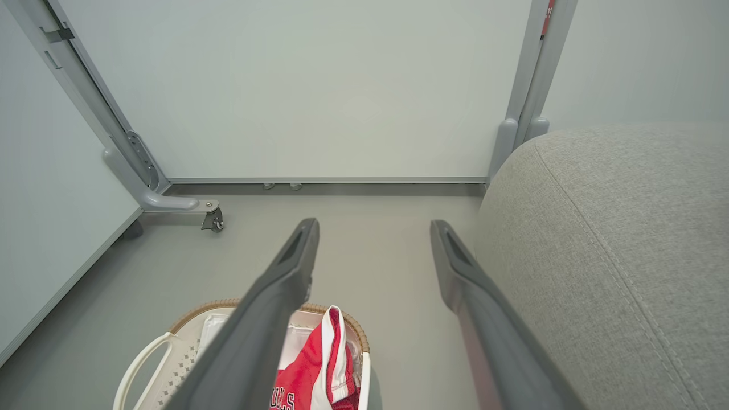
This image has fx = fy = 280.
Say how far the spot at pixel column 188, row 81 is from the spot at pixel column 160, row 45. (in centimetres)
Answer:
~8 cm
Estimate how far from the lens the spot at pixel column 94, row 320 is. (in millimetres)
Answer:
~584 mm
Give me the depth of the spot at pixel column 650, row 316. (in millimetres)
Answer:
~185 mm
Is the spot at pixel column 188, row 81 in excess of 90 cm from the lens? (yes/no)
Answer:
No
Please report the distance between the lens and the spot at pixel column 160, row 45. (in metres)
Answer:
~0.59 m
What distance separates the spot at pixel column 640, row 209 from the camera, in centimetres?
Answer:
~24 cm
